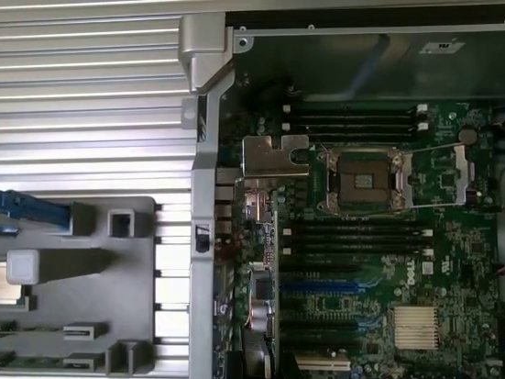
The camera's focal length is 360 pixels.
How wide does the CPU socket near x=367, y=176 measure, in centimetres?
roughly 8.4cm

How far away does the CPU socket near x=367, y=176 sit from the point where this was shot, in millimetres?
I'd estimate 399mm.

